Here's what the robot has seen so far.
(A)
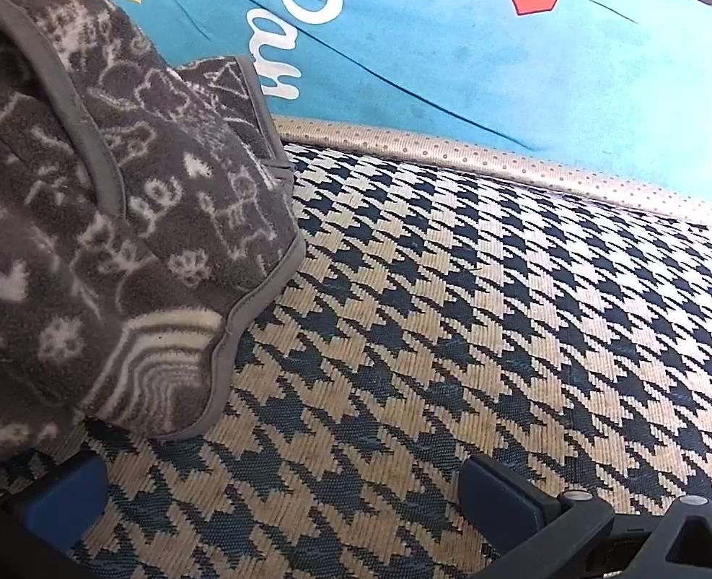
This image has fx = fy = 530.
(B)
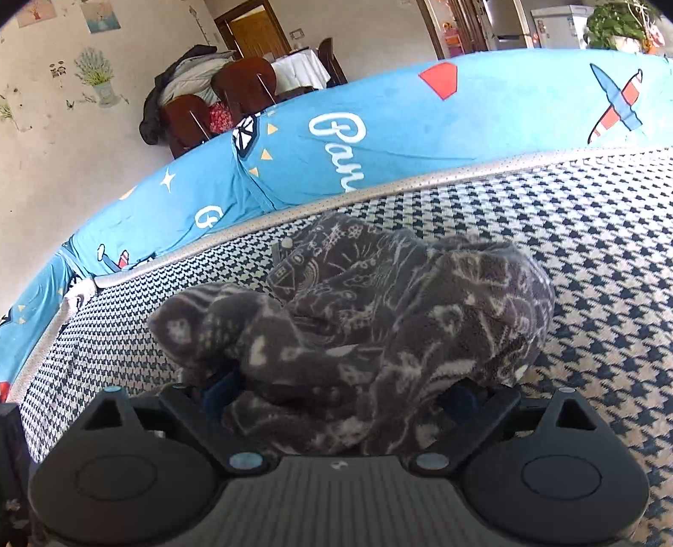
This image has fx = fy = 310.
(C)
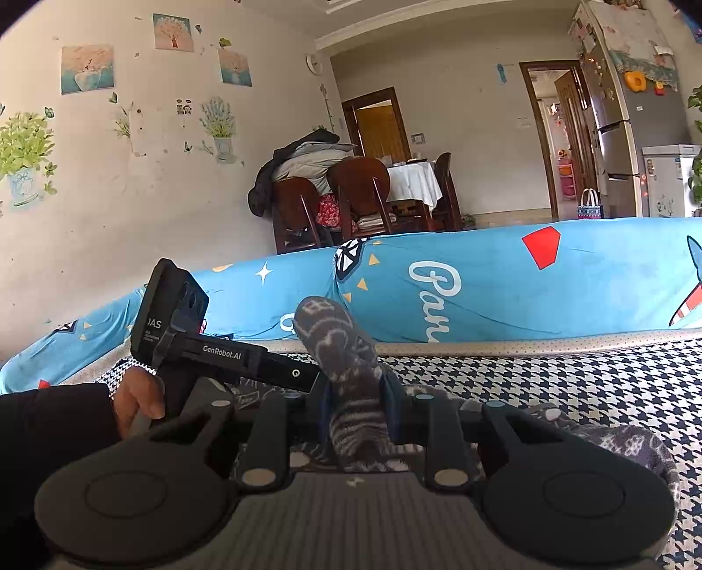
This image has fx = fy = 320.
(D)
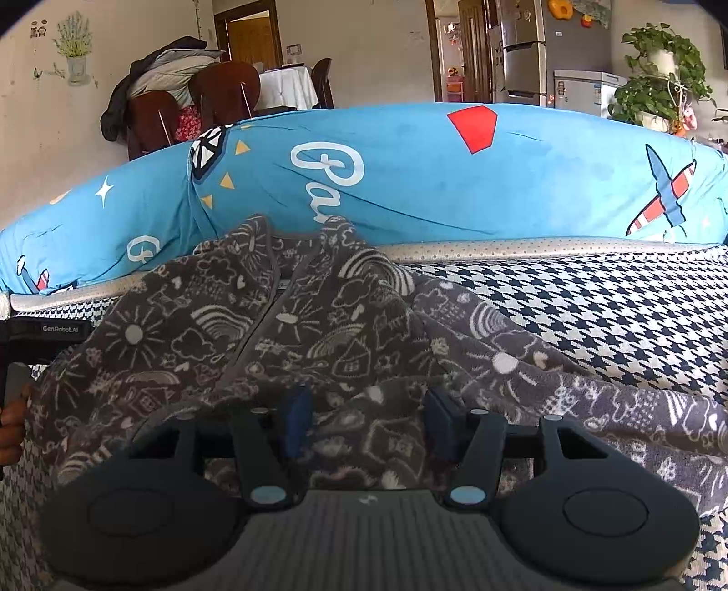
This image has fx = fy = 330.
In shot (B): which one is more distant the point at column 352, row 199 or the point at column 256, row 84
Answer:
point at column 256, row 84
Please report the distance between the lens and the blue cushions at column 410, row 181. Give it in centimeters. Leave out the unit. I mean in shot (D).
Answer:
36
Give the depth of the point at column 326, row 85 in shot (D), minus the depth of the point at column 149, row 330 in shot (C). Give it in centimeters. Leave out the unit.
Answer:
164
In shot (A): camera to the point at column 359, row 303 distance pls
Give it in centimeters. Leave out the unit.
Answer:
21
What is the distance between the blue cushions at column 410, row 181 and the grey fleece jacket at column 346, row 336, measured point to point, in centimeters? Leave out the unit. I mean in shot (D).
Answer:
20
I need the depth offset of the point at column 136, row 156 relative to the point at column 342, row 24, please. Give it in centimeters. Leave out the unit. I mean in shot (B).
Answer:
-158
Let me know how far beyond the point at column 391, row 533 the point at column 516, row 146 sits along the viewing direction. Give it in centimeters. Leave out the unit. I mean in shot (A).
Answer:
23
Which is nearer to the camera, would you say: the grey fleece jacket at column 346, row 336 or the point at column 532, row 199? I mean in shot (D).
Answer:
grey fleece jacket at column 346, row 336
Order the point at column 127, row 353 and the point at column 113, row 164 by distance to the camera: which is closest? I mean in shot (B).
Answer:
point at column 127, row 353
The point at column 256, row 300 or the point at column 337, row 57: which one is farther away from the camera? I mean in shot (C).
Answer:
point at column 337, row 57
